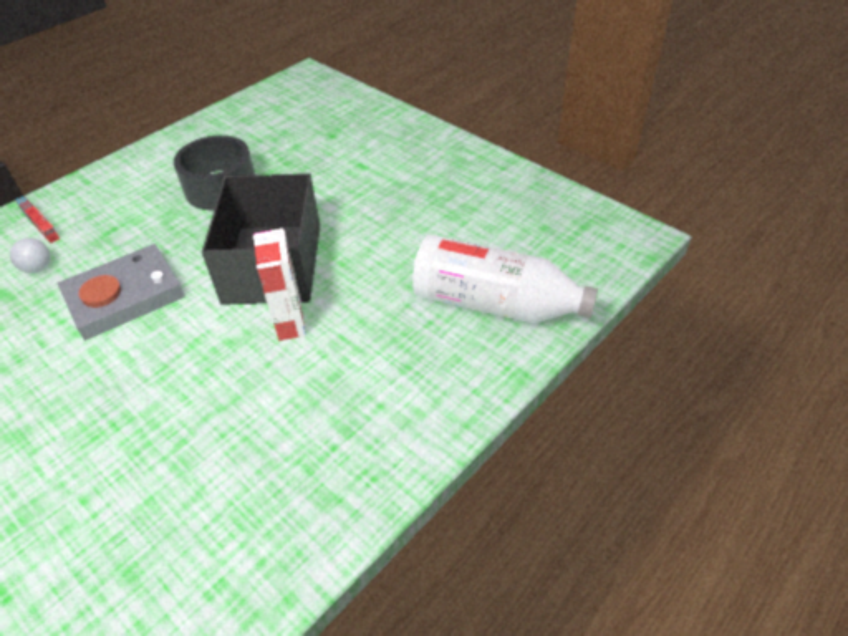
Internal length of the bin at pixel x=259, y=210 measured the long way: 12.0cm
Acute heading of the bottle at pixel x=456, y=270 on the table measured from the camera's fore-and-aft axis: 69°
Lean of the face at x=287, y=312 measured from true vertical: 0°
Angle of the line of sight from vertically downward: 42°
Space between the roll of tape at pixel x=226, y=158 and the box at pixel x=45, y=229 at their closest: 14.9cm
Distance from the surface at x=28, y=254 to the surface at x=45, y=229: 5.8cm
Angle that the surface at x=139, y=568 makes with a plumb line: 90°
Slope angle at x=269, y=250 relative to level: 0°
